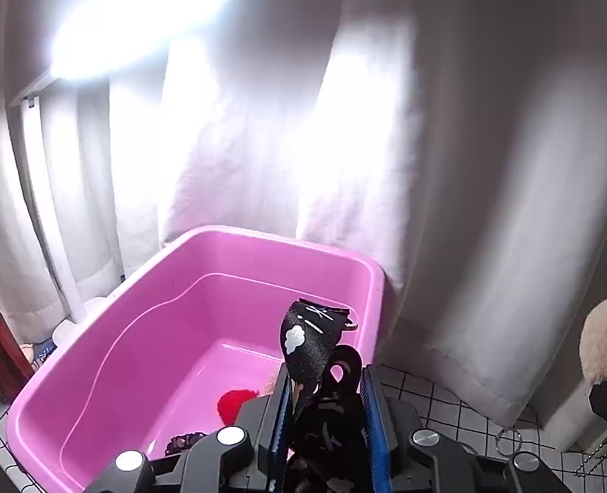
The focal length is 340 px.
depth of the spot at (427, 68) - 25 centimetres
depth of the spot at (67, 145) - 40 centimetres
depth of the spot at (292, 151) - 42 centimetres
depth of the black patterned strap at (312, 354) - 10 centimetres
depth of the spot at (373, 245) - 36 centimetres
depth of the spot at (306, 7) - 31 centimetres
